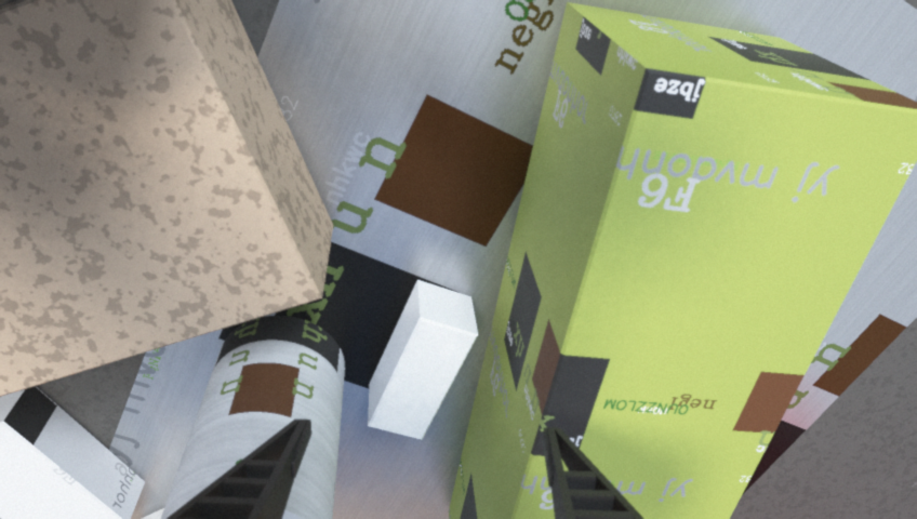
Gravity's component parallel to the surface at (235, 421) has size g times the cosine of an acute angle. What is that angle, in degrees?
0 degrees

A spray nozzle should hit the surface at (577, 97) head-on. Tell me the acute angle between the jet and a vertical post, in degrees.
90 degrees

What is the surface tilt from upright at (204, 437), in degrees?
0 degrees

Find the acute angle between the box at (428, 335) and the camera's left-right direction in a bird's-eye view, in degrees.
67 degrees

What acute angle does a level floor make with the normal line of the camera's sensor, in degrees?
59 degrees

